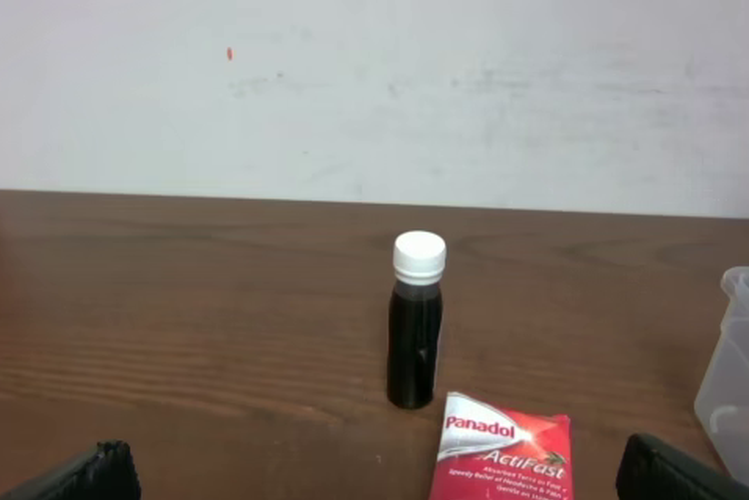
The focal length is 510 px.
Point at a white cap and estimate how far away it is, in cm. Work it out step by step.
Location: (419, 248)
Edge pixels: (419, 231), (419, 284)
Apparent size = 284 − 231 = 53 px
True size ≈ 3.2 cm
Distance from the camera = focal length × true size / apparent size = 510 × 3.2 / 53 = 30.8 cm
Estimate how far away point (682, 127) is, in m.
0.54
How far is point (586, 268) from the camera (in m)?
0.49
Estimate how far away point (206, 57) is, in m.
0.55
